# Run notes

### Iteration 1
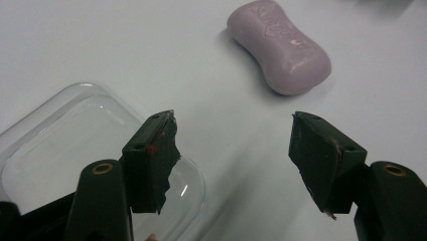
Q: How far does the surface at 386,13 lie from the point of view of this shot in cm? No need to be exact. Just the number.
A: 21
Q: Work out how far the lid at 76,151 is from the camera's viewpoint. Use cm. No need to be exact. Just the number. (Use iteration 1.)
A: 16

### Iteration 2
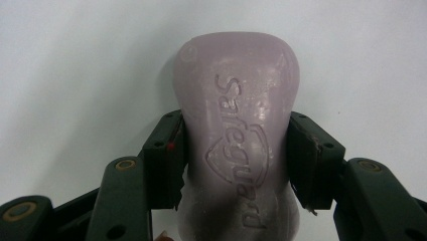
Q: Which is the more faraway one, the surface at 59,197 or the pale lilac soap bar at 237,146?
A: surface at 59,197
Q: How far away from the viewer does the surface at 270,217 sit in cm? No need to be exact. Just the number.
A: 8
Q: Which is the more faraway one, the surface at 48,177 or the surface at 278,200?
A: surface at 48,177
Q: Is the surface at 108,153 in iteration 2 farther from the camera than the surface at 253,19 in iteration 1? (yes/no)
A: no
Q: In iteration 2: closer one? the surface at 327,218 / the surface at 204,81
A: surface at 204,81
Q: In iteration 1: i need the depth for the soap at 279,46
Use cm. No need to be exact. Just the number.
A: 15
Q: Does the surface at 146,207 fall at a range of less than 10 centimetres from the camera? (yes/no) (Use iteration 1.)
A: yes
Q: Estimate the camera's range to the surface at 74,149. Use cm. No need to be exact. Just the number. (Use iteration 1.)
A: 16
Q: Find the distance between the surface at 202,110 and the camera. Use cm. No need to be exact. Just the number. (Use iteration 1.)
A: 17
